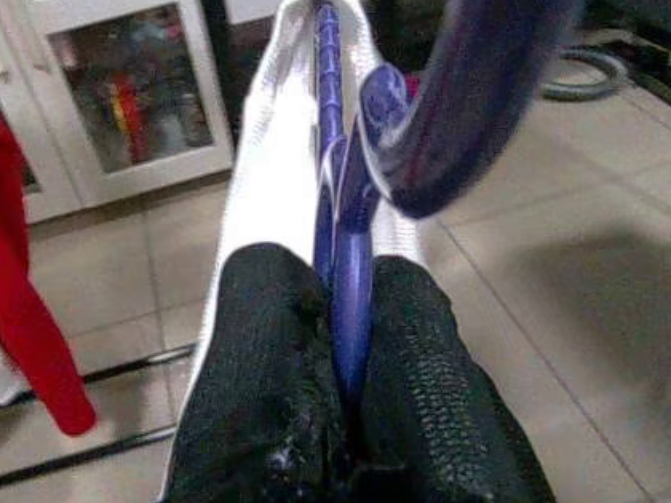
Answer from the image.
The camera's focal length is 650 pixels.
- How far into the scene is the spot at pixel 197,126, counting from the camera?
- Roughly 120.4 centimetres.
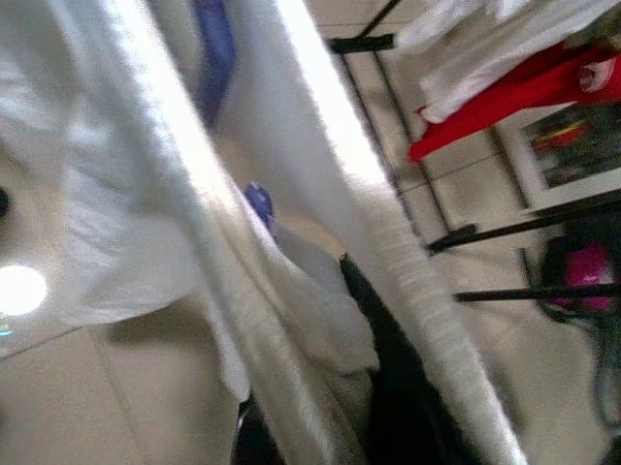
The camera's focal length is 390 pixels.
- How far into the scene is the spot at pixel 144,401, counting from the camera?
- Roughly 71.0 centimetres.
